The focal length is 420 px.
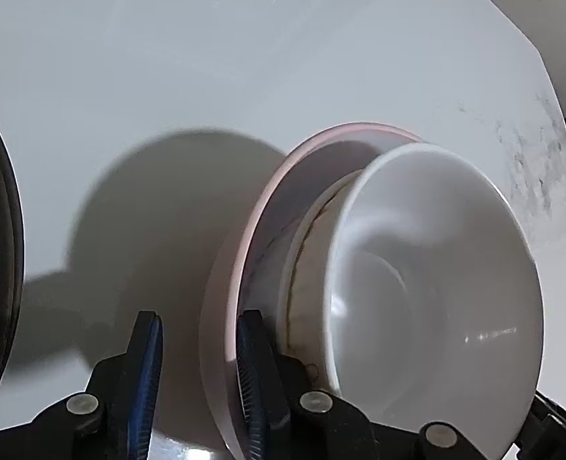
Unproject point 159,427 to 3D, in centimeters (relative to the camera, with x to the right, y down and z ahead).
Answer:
(-4.9, 8.5, 15.8)

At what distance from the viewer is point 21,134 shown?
155mm

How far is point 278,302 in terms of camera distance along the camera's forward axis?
11.1 cm

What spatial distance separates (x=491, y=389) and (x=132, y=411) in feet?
0.46

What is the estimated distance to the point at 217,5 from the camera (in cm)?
23.7

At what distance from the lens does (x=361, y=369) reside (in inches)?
6.57

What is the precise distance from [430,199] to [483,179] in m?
0.02

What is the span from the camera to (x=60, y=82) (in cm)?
17.0

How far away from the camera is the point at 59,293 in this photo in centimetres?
15.0

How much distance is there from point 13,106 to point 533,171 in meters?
0.52

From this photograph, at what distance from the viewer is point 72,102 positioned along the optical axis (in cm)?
17.1

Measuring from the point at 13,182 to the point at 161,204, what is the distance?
2.78 inches

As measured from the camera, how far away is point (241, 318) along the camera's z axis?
0.11 metres

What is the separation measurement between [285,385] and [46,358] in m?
0.11

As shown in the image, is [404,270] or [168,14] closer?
[404,270]

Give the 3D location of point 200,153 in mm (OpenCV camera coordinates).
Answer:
(-41, -38, 202)

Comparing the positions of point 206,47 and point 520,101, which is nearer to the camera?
point 206,47

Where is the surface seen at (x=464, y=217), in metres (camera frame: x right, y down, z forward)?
(0.076, -0.005, 0.162)

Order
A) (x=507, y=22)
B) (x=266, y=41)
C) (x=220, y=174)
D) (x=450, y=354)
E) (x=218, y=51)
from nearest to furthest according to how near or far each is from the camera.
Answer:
(x=450, y=354) < (x=220, y=174) < (x=218, y=51) < (x=266, y=41) < (x=507, y=22)

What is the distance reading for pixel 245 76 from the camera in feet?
0.76

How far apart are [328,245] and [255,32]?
7.65 inches

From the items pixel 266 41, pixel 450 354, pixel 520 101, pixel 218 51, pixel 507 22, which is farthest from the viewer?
pixel 507 22
